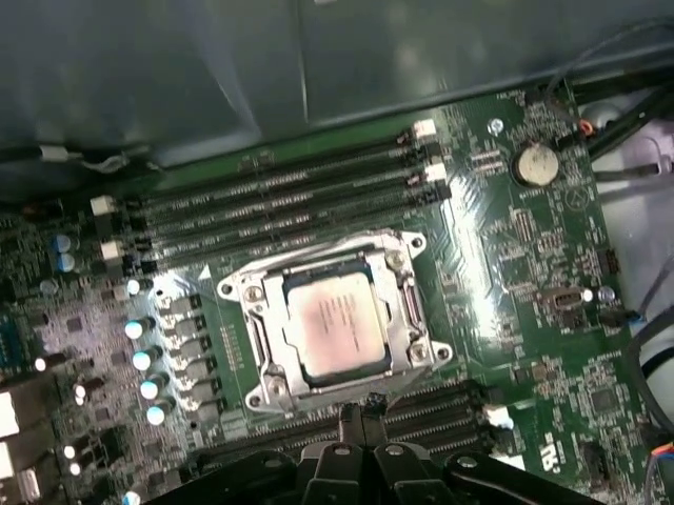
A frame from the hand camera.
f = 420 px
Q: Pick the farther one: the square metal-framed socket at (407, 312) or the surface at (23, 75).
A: The square metal-framed socket at (407, 312).
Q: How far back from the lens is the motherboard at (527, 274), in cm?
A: 20.9cm.
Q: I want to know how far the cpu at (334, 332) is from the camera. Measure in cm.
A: 19.7cm.
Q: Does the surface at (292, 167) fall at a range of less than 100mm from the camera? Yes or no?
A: No.
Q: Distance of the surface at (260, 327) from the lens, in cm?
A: 19.9cm.
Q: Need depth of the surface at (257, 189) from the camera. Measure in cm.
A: 20.2cm.
